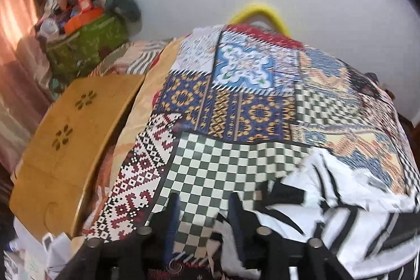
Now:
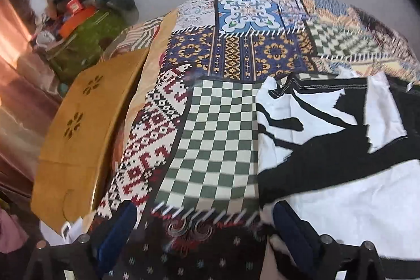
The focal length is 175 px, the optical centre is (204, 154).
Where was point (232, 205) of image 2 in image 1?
[199, 251]
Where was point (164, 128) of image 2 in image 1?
[150, 174]
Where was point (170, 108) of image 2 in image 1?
[157, 154]
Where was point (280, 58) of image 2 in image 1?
[263, 121]
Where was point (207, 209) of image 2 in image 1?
[179, 251]
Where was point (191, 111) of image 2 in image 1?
[175, 161]
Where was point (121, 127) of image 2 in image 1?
[108, 154]
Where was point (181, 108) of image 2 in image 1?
[166, 157]
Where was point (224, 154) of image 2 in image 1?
[197, 208]
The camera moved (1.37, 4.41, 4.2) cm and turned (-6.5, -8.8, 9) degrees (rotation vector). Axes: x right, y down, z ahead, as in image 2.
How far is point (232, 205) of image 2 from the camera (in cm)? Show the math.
Match in image 1: (199, 251)
Lens distortion: too large to triangulate
Depth by eye ≈ 15.0 cm
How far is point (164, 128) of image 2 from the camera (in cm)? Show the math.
Match in image 1: (150, 174)
Lens distortion: small
Without the rotation = (150, 174) rotated by (6.5, 8.8, -9) degrees = (181, 160)
Parallax in y = 160 − 128 = 32 px
Pixels from centre = 160 − 154 = 6 px
Depth = (focal length × move down − pixels from centre × move ahead) / parallax = (175 × 4.41 − 6 × 4.2) / 32 = (771.75 − 25.2) / 32 = 746.55 / 32 = 23.3 cm
